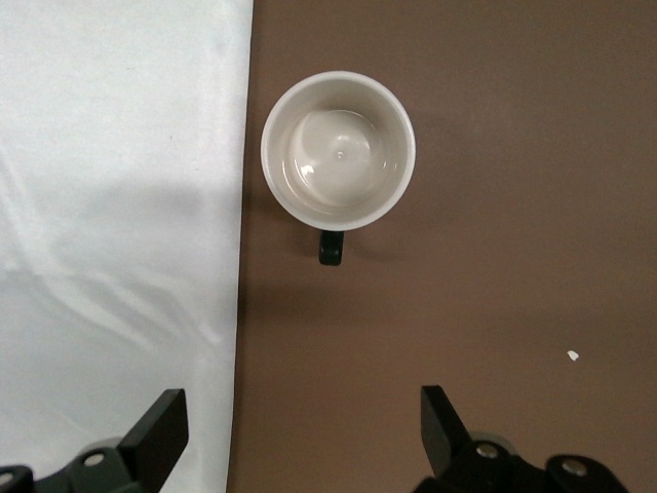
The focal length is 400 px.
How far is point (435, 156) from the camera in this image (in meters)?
0.323

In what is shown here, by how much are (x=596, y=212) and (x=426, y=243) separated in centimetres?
14.2

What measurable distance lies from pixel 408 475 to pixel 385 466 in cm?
2.4

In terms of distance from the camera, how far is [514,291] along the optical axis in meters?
0.343

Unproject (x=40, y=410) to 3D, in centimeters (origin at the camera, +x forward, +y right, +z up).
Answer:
(38.8, -28.6, -16.0)

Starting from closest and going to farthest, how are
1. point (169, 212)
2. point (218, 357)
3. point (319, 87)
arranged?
point (319, 87) → point (169, 212) → point (218, 357)

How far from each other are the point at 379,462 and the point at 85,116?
41.0cm

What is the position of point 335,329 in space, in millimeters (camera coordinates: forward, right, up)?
(358, 4, -73)

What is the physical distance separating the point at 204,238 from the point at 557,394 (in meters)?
0.349

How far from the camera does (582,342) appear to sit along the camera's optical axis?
34.9cm

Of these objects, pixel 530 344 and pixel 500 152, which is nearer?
pixel 500 152

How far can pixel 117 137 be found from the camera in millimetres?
330

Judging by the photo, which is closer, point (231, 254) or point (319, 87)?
point (319, 87)

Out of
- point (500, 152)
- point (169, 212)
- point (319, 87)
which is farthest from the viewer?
point (169, 212)

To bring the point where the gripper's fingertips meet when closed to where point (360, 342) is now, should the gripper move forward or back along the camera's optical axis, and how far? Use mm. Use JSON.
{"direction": "forward", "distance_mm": 195}

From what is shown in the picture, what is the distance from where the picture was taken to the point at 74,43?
31.6 centimetres

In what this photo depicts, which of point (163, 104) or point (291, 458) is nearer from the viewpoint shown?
point (163, 104)

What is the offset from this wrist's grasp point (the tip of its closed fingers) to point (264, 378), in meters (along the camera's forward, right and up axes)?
(0.207, -0.051, -0.062)

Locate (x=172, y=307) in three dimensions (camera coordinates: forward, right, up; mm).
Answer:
(359, -143, -54)

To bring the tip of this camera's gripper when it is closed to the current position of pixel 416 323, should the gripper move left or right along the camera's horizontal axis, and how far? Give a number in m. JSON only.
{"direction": "right", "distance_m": 0.087}

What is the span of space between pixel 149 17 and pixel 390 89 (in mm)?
198

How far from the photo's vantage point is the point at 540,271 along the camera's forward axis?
13.30 inches

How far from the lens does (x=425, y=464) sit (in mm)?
383

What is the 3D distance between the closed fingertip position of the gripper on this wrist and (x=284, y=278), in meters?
0.192

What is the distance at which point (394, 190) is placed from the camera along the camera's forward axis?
251 mm

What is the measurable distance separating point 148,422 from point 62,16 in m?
0.342

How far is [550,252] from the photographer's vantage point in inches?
13.15
